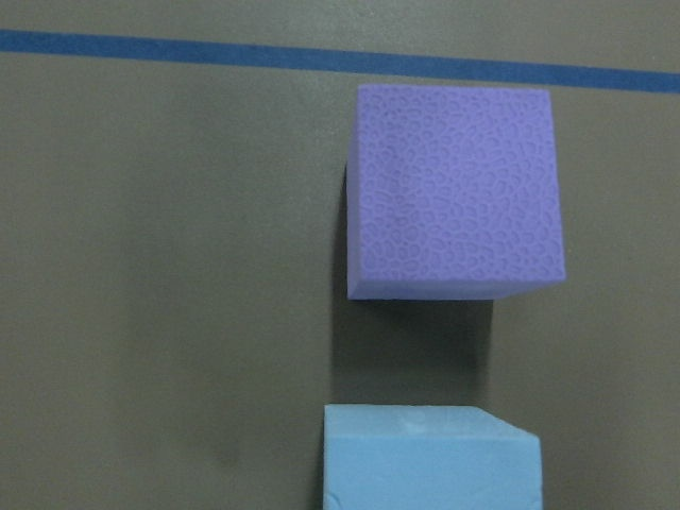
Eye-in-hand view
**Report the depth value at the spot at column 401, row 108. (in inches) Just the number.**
5.9

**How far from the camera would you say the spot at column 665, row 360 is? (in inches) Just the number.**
7.9

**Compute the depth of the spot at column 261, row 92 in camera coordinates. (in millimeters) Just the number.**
210

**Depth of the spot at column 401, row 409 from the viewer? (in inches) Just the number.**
7.1

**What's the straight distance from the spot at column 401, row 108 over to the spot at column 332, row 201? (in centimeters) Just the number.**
6.3

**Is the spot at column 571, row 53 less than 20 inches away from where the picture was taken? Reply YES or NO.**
YES

